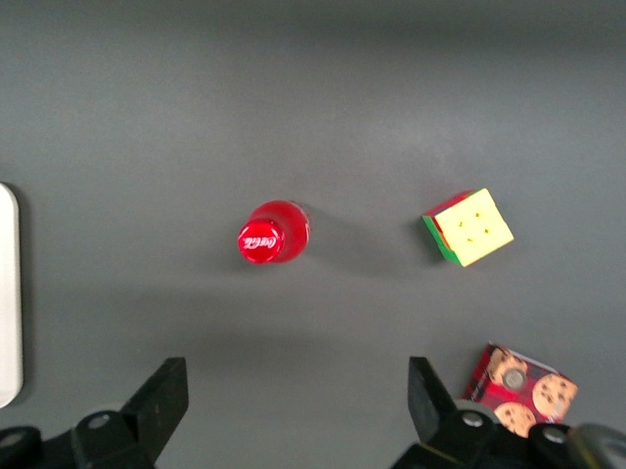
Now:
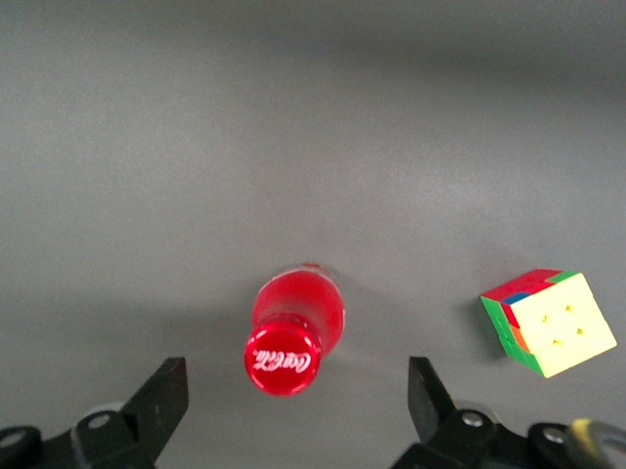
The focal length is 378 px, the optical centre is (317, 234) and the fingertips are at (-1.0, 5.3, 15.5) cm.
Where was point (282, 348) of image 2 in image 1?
[259, 235]
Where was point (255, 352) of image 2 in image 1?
[244, 239]
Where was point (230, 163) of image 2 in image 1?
[220, 130]
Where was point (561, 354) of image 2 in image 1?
[474, 248]
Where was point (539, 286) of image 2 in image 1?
[455, 201]
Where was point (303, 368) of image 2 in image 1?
[272, 245]
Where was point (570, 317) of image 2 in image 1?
[479, 221]
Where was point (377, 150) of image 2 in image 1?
[333, 109]
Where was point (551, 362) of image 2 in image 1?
[466, 255]
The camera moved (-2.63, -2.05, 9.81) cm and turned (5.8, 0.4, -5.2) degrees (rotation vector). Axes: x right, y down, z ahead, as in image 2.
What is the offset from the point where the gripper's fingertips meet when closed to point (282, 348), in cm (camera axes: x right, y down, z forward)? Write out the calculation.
Same point in image 1: (259, 235)
Lens distortion: small
Corrected for the turn = (259, 235) rotated by (-5.8, -0.4, 5.2) degrees = (254, 268)
Shift in y = 268 - 348 = -80 px
Pixels from centre = 268 - 234 = 34 px
Depth = (focal length * move down - pixels from centre * move ahead) / shift = (378 * (-2.05) - 34 * 9.81) / (-80) = (-774.9 - 333.54) / (-80) = -1108.44 / (-80) = 13.9 cm
Right of the camera = (x - centre x) * depth / focal length = (282 - 317) * 13.9 / 378 = -1.3 cm
Down from the camera = (y - centre y) * depth / focal length = (348 - 234) * 13.9 / 378 = 4.2 cm
Offset = (right, down, depth) - fingertips = (-1.3, 4.2, 13.9) - (-1.0, 5.3, 15.5) = (-0.3, -1.1, -1.6) cm
If I closed now, would that point be between the fingertips? maybe
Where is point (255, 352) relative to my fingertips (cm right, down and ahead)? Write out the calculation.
Same point in image 1: (244, 239)
Lens distortion: small
Corrected for the turn = (244, 239) rotated by (-5.8, -0.4, 5.2) degrees = (239, 271)
Shift in y = 271 - 352 = -81 px
Pixels from centre = 271 - 234 = 37 px
Depth = (focal length * move down - pixels from centre * move ahead) / shift = (378 * (-2.05) - 37 * 9.81) / (-81) = (-774.9 - 362.97) / (-81) = -1137.87 / (-81) = 14.0 cm
Right of the camera = (x - centre x) * depth / focal length = (255 - 317) * 14.0 / 378 = -2.3 cm
Down from the camera = (y - centre y) * depth / focal length = (352 - 234) * 14.0 / 378 = 4.4 cm
Offset = (right, down, depth) - fingertips = (-2.3, 4.4, 14.0) - (-1.0, 5.3, 15.5) = (-1.3, -0.9, -1.5) cm
If I closed now, would that point be between the fingertips? maybe
